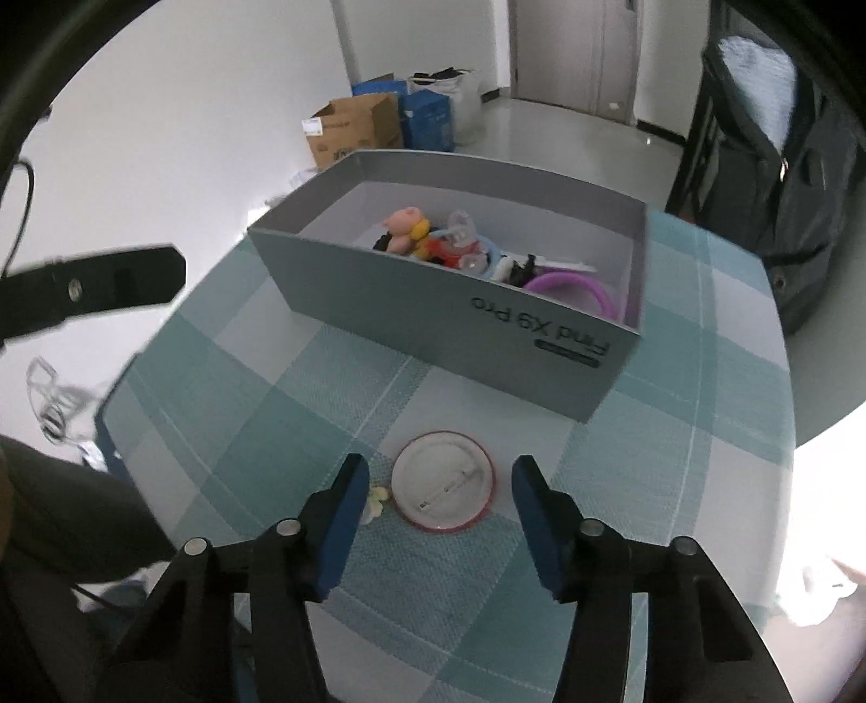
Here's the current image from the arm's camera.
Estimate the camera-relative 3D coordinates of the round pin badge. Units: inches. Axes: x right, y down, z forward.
[0.0, 1.7, 5.1]
